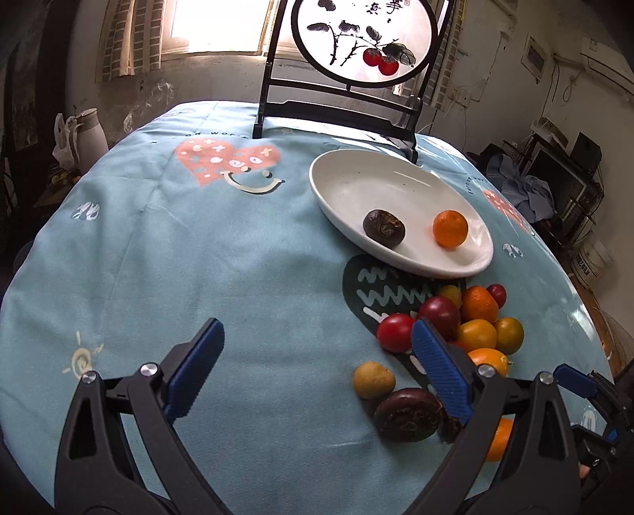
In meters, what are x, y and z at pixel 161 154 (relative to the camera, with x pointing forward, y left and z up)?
(0.271, 0.219, 0.136)

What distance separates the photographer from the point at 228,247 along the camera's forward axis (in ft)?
0.665

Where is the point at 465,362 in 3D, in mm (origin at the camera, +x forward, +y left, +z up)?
(73, -57, -42)

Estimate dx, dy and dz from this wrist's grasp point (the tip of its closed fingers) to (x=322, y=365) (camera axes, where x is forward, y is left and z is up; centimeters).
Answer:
(2.3, -0.4, -4.3)

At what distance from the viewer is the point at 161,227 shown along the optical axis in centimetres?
19.6

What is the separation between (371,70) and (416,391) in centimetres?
54.1

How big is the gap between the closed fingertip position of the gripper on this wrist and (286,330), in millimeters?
46

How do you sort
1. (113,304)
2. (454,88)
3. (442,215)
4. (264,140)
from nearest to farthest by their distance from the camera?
(113,304) < (442,215) < (264,140) < (454,88)

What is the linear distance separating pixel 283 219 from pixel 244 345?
13.8 cm

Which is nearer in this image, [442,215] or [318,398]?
[318,398]

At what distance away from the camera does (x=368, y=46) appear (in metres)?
0.358

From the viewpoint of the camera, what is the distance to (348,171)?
34.3 centimetres

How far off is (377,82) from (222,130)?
33.2 cm

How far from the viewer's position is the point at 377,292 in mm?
209

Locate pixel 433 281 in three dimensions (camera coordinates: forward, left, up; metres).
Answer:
(0.234, -0.122, -0.032)

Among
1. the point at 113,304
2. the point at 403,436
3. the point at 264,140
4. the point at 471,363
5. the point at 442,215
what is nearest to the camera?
the point at 471,363

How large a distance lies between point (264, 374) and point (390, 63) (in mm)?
560

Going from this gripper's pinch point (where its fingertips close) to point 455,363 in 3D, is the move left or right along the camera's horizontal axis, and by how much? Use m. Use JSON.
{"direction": "right", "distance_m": 0.052}

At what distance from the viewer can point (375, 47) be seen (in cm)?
35.7

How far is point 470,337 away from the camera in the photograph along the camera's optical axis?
16.2 centimetres

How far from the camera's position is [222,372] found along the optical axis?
133 millimetres

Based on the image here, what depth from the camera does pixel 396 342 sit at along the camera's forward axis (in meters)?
0.159

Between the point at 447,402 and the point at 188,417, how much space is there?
13.8cm

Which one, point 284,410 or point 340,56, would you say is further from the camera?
point 340,56

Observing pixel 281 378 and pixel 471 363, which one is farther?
pixel 281 378

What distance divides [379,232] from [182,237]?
0.600ft

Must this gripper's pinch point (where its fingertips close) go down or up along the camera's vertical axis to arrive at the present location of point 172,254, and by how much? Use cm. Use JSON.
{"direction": "up", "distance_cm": 3.2}
